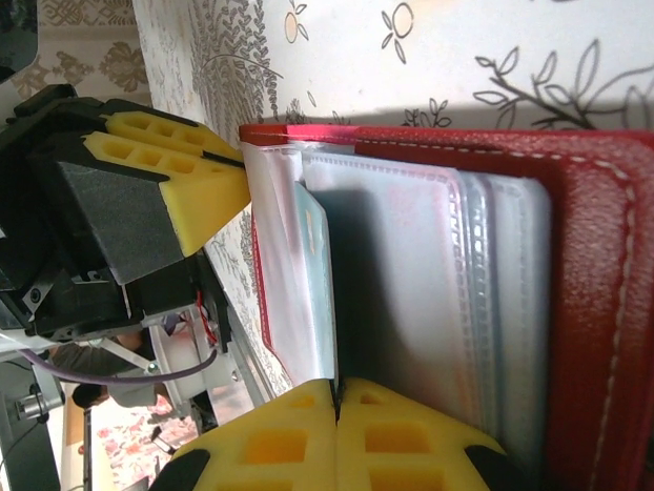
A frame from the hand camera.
Q1. Relative to the card holder at <607, 265>, how far back does pixel <242, 160> sit in centimeters? Leave out the unit.
A1. 13.1

Q2. Work out how far pixel <417, 415> is from the camera's viewpoint. I need it in centimeters. Leave out the unit.
A2. 7.2

Q3. How much distance separates the camera from pixel <330, 171> in centimeters? Leave out the unit.
A3. 9.5

Q4. From the camera, how far is pixel <35, 471> in centimeters? Leave out the unit.
A4. 80.0

Q5. Pixel <636, 477> vs pixel <210, 328>: is the first one farther from the camera? Return a boolean.
A5. False

Q6. From the camera, how far is pixel <443, 33> in centimeters? Leave out the unit.
A6. 6.4

